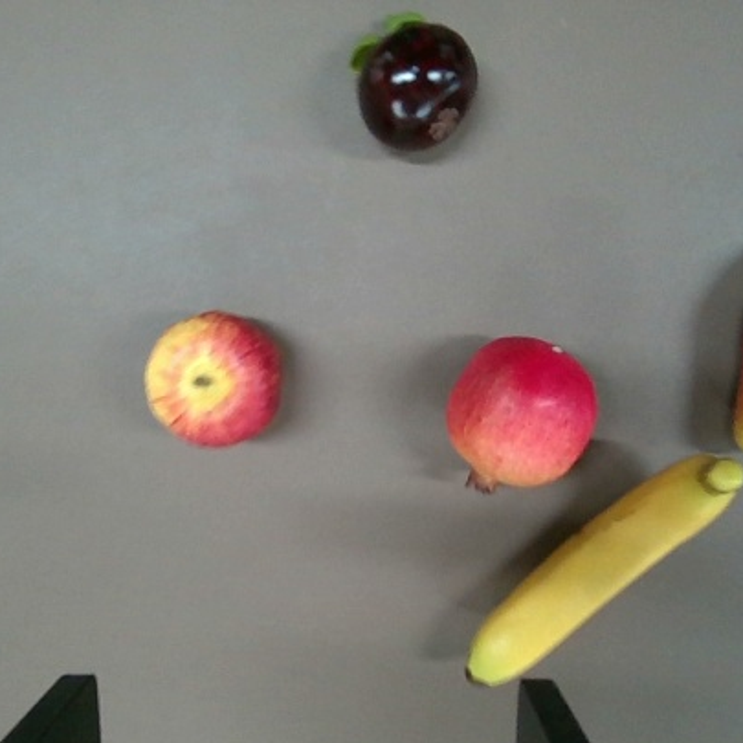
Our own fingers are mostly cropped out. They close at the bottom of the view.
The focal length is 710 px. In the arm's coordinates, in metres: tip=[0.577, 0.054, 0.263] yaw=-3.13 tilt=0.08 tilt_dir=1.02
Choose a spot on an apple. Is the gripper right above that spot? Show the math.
Apple: pixel (213, 365)
Where the gripper would land: (354, 480)
Error right in the image ≈ -0.067 m
Error up in the image ≈ 0.074 m
Image right, in the arm's axes = (cos(yaw), sin(yaw)) = (cos(-3.13), sin(-3.13)) = (-1.000, -0.012)
Image up, in the arm's axes = (-sin(yaw), cos(yaw)) = (0.012, -1.000)
Move = error right × image right + error up × image up = -0.067 × (-1.000, -0.012) + 0.074 × (0.012, -1.000) = (0.068, -0.073) m
Goal = tip + move = (0.577, 0.054) + (0.068, -0.073) = (0.645, -0.019) m
Distance to move = √(0.068² + (-0.073)²) = 0.100 m
Lined up (within 0.02 m)? 0.100 ≥ 0.02, so no
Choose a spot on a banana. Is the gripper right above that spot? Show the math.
Banana: pixel (626, 540)
Where the gripper would land: (354, 480)
Error right in the image ≈ 0.153 m
Error up in the image ≈ -0.029 m
Image right, in the arm's axes = (cos(yaw), sin(yaw)) = (cos(-3.13), sin(-3.13)) = (-1.000, -0.012)
Image up, in the arm's axes = (-sin(yaw), cos(yaw)) = (0.012, -1.000)
Move = error right × image right + error up × image up = 0.153 × (-1.000, -0.012) + (-0.029) × (0.012, -1.000) = (-0.153, 0.027) m
Goal = tip + move = (0.577, 0.054) + (-0.153, 0.027) = (0.424, 0.081) m
Distance to move = √((-0.153)² + 0.027²) = 0.155 m
Lined up (within 0.02 m)? 0.155 ≥ 0.02, so no
